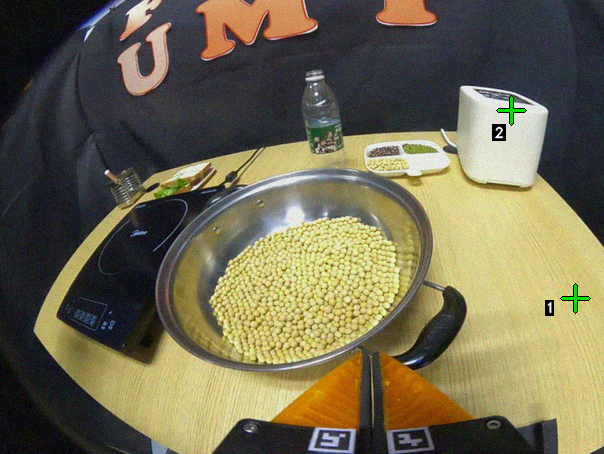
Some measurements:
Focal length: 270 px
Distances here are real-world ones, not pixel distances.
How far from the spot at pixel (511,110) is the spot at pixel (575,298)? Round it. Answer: About 29 centimeters.
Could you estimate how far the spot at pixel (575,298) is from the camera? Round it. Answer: About 15 centimeters.
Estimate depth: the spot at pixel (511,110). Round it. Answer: About 25 centimeters.
